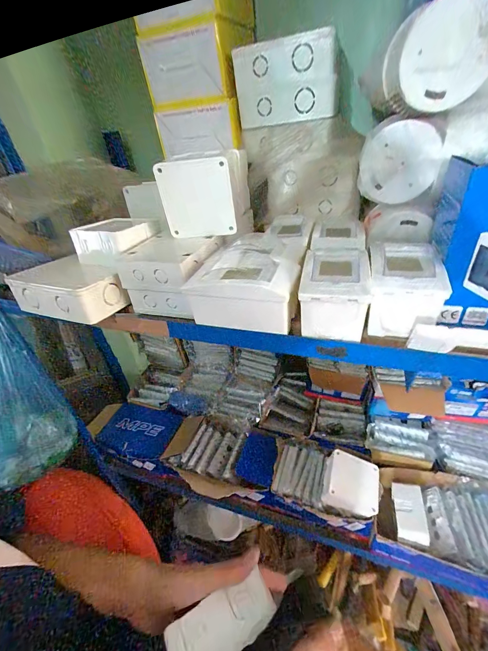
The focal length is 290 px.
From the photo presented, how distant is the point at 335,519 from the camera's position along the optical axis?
593 mm

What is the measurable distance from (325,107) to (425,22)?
0.192m

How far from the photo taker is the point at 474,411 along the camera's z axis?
0.684 meters

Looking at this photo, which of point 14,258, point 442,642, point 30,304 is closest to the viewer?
point 30,304

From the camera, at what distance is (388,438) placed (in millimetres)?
705

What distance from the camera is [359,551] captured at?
0.599m

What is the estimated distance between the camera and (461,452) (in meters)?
0.663

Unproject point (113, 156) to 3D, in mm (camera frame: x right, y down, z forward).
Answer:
(-339, -440, 774)

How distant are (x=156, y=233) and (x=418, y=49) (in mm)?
395

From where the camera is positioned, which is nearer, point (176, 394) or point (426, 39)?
point (426, 39)

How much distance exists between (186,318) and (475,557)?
0.669m

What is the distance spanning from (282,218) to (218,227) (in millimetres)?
127

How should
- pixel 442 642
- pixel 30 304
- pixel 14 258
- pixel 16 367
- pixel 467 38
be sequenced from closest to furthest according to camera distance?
pixel 467 38, pixel 30 304, pixel 14 258, pixel 16 367, pixel 442 642

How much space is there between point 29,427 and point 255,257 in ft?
1.979

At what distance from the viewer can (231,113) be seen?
0.507 m

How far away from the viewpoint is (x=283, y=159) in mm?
507

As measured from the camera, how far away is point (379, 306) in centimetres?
30.6

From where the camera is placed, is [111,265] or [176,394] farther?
[176,394]

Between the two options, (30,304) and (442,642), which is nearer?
(30,304)

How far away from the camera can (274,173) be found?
1.719ft

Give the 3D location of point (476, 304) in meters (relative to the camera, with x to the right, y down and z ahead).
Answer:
(0.255, -0.022, 0.312)

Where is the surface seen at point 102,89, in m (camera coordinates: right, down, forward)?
(-0.236, -0.394, 0.497)

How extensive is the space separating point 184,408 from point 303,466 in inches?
14.46
